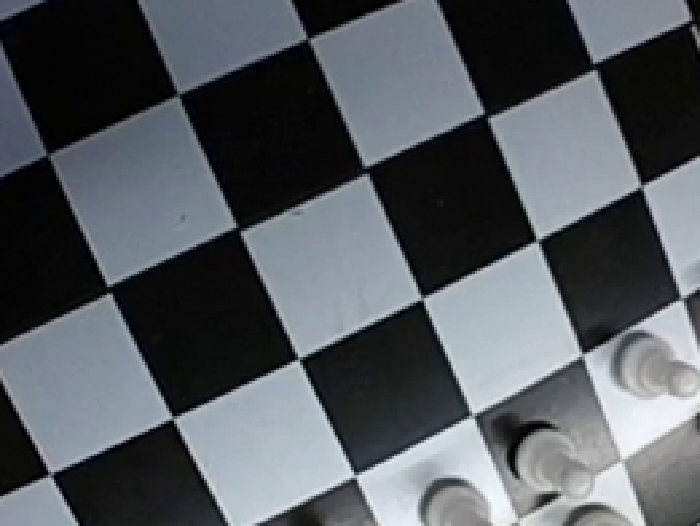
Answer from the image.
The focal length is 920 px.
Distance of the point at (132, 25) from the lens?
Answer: approximately 7.5 in
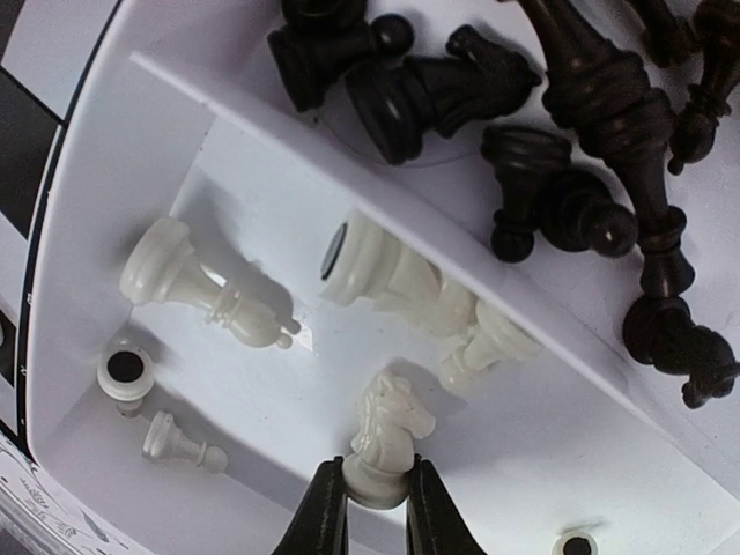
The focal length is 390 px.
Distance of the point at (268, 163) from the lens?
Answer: approximately 2.9 in
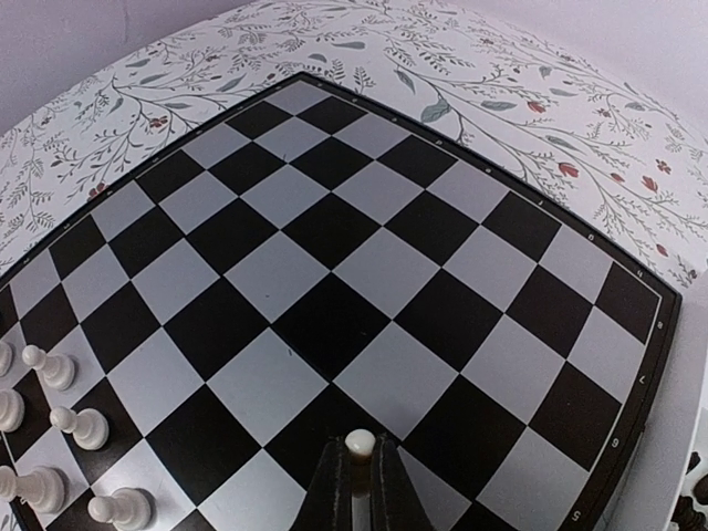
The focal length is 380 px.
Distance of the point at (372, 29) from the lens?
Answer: approximately 13.1 in
